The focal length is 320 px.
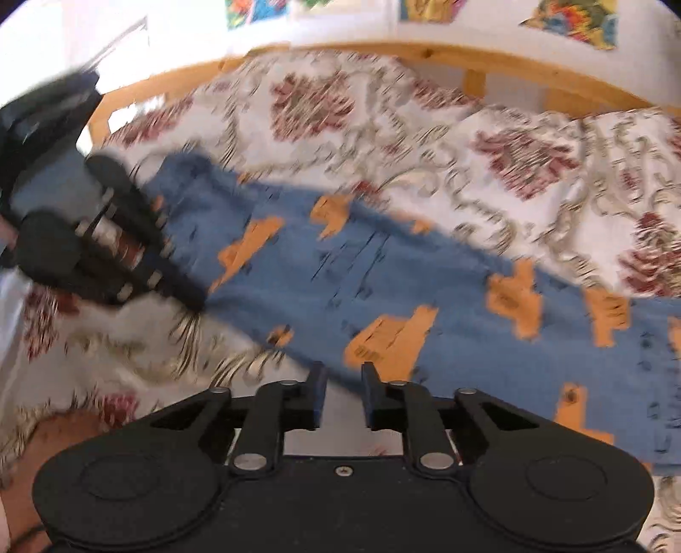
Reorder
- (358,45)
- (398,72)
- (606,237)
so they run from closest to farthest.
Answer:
(606,237) → (398,72) → (358,45)

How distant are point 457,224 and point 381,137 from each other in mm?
255

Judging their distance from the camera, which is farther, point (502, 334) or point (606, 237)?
point (606, 237)

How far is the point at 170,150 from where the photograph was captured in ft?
1.169

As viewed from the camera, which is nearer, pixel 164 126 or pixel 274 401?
pixel 274 401

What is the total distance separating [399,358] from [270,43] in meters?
0.973

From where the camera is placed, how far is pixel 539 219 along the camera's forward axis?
1.025ft

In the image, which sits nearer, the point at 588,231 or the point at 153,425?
the point at 153,425

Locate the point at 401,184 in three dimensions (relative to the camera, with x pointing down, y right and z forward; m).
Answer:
(-0.140, 0.072, 0.389)

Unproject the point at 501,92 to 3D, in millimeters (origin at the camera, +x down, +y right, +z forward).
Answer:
(-439, 341, 530)

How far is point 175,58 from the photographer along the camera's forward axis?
2.757ft

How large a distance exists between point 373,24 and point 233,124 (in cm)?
50.7

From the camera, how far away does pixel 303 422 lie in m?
0.088

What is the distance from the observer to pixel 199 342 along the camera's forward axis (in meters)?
0.214

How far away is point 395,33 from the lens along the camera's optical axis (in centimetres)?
57.7

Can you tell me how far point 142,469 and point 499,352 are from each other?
0.633 ft

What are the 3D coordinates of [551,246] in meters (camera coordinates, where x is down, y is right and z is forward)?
(-0.046, 0.204, 0.265)

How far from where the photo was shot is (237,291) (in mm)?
243

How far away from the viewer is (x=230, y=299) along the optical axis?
236 mm

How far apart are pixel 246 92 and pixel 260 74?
2.38 inches

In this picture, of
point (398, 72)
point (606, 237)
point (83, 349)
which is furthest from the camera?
point (398, 72)

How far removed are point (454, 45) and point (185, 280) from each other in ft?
2.318

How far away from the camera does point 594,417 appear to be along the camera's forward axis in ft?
0.436
